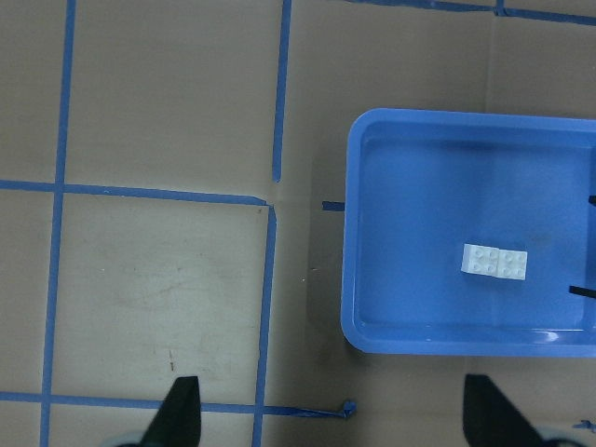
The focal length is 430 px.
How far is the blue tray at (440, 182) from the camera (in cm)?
47.7
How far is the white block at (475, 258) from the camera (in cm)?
48.1
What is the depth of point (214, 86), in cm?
49.7
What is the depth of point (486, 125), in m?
0.477
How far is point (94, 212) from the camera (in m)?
0.494
